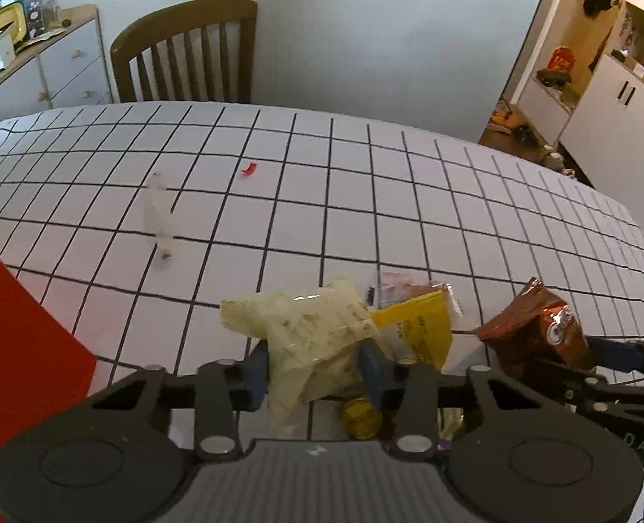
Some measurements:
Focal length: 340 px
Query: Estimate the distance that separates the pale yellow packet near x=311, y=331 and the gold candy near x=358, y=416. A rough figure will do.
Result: 5 cm
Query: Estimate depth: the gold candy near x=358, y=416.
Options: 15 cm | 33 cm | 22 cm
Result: 15 cm
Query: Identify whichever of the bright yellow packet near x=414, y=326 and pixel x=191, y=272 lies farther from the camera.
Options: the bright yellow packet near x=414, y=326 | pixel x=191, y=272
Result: pixel x=191, y=272
